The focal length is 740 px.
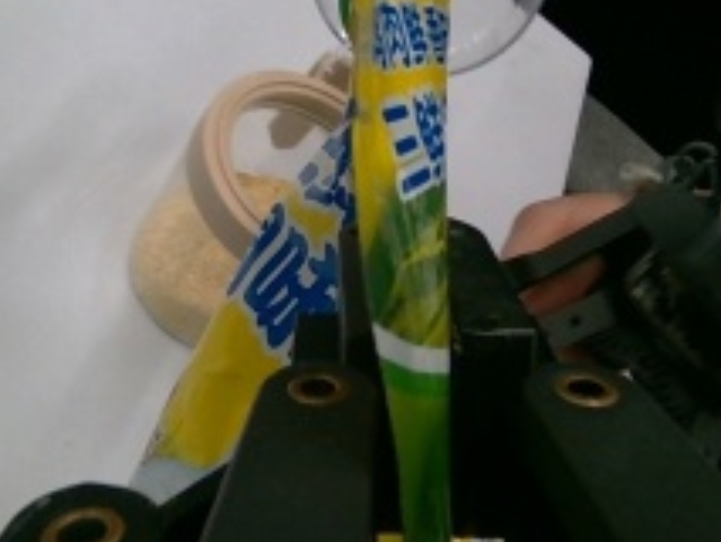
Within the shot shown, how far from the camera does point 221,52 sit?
0.38 m

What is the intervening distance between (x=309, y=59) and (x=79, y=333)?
209 millimetres

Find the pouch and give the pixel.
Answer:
[411, 143]

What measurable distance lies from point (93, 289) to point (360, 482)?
0.837 feet

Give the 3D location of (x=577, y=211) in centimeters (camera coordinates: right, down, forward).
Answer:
(6.9, -1.9, 23.9)

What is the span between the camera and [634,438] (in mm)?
68

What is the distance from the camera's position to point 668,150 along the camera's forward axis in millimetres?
1491

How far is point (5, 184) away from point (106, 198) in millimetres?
41

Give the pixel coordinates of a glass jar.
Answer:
[248,218]

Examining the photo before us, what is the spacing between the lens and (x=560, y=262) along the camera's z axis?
20.7 centimetres

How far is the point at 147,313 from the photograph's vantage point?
0.987ft

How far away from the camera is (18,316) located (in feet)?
0.90

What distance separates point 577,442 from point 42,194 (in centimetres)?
28.0

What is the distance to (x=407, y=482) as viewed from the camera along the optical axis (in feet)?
0.25

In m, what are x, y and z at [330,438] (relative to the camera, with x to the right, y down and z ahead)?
(-0.003, 0.016, 0.069)

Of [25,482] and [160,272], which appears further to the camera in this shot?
[160,272]

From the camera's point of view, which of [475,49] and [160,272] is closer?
[475,49]

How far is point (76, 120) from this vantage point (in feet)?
1.05

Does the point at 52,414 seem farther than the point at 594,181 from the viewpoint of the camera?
No
